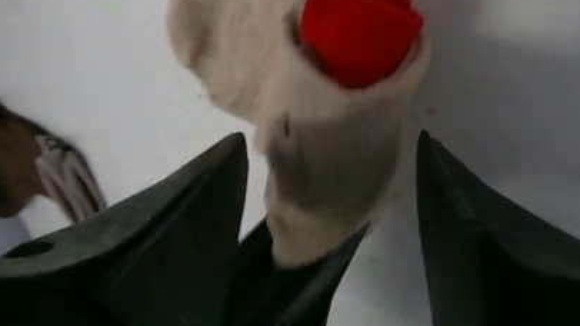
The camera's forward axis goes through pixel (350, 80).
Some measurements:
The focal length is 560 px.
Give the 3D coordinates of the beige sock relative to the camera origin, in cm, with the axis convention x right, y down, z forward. [-0.5, 1.5, 13.9]
